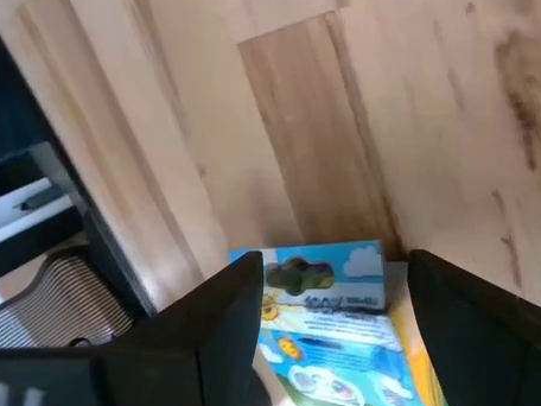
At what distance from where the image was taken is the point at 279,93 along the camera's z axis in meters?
0.121

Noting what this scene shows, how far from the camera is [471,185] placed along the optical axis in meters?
0.095

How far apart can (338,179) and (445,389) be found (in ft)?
0.216

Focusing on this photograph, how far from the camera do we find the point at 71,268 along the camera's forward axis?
5.878ft

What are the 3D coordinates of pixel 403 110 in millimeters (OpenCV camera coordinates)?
(35, -24, 96)

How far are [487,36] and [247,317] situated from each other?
79 mm

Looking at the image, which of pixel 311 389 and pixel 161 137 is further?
pixel 161 137

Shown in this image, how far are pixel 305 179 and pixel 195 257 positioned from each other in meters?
0.110

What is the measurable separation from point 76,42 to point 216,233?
0.360 feet

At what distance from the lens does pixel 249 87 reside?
0.128 meters

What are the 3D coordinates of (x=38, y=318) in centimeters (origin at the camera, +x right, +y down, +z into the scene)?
(-111.1, 55.7, 194.3)

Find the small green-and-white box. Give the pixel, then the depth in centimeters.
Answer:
[331,330], 11.9 centimeters

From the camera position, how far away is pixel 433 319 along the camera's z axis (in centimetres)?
8.6

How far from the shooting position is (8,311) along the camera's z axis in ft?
6.700

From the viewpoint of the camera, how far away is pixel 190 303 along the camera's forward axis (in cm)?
7.4

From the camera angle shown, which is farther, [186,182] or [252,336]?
[186,182]

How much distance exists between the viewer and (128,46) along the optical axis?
16.0cm

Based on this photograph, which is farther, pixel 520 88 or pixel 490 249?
pixel 490 249
